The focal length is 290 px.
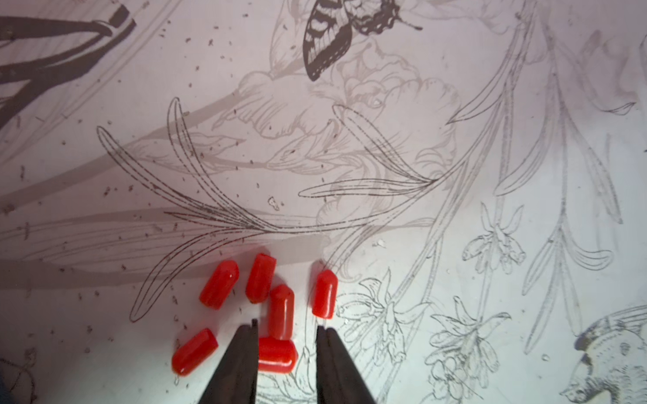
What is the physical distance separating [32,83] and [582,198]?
0.270m

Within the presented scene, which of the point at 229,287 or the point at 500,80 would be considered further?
the point at 500,80

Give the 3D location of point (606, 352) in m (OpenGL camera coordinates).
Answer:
(0.159, -0.079, -0.197)

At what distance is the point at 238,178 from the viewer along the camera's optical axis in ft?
0.385

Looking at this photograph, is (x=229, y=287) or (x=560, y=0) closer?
(x=229, y=287)

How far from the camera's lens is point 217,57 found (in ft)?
0.368

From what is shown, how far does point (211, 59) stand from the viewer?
0.111 metres

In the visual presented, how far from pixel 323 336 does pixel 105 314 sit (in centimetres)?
8.0

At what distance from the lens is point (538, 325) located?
178mm

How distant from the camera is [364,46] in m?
0.135

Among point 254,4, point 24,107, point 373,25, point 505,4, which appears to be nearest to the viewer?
point 24,107

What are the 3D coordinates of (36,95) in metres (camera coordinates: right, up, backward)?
(-0.103, 0.036, -0.090)

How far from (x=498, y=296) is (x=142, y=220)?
174mm

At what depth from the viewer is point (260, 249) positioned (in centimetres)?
12.2

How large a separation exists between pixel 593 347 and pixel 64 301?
0.869 ft

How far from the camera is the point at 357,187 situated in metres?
0.137

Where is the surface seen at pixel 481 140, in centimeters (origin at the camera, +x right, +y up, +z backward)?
(8.0, 3.1, -16.1)

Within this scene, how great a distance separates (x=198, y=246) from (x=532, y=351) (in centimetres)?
18.1

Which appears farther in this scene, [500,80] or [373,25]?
[500,80]

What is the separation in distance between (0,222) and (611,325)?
0.991 feet

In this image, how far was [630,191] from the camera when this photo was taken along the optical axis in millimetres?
201

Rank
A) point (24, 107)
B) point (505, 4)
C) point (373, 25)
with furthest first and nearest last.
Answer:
point (505, 4) → point (373, 25) → point (24, 107)

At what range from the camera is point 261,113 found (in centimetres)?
11.9
